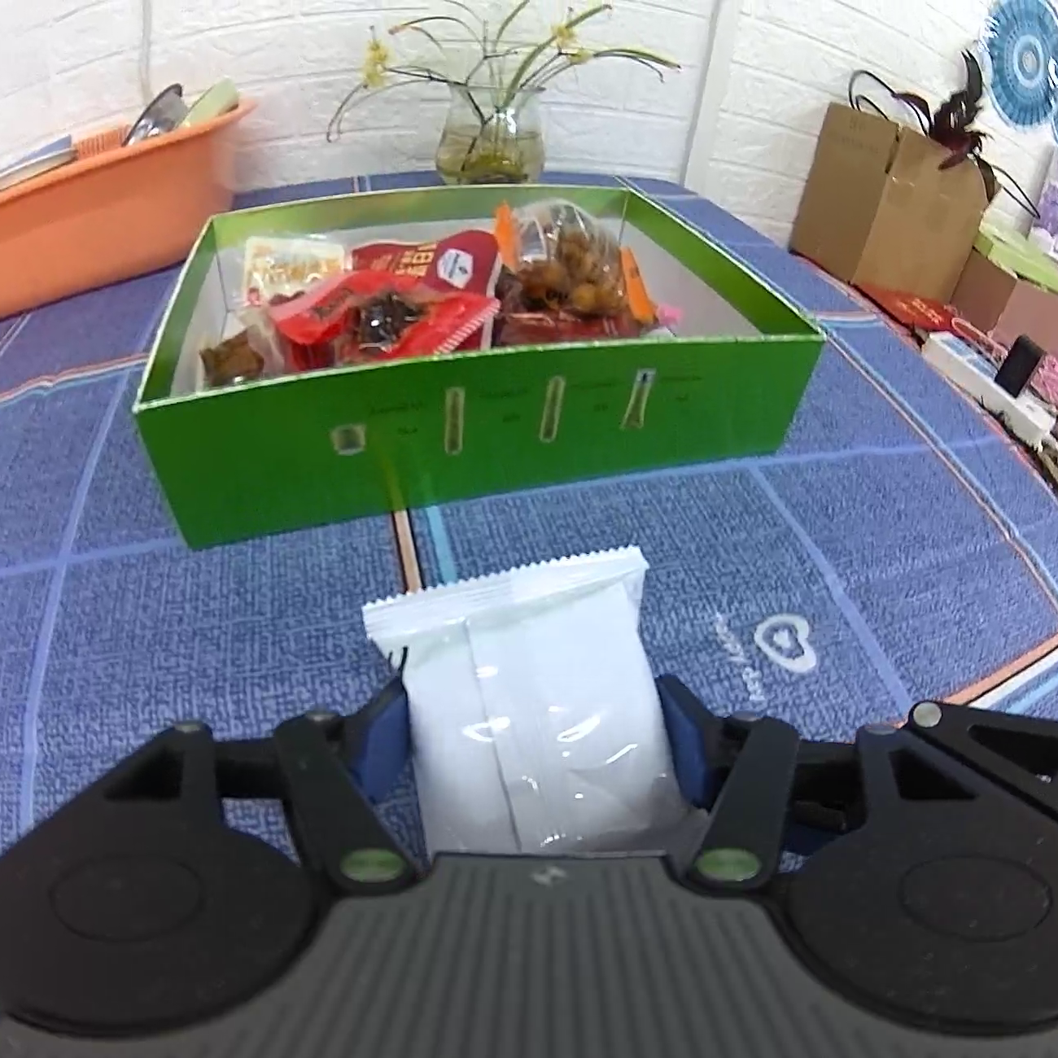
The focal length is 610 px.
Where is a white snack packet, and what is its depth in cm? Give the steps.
Location: (541, 747)
Endpoints: (412, 737), (657, 695)
Size in the image = √((657 - 412)² + (737 - 695)²) = 249 px
Real size ≈ 5.5 cm
Distance from the camera = focal length × real size / size in the image = 610 × 5.5 / 249 = 13.5 cm
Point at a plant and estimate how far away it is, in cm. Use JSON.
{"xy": [496, 56], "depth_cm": 46.0}
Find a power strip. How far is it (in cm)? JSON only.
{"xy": [948, 354], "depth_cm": 58.7}
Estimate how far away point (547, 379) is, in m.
0.213
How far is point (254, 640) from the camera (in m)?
0.190
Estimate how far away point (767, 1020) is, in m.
0.037
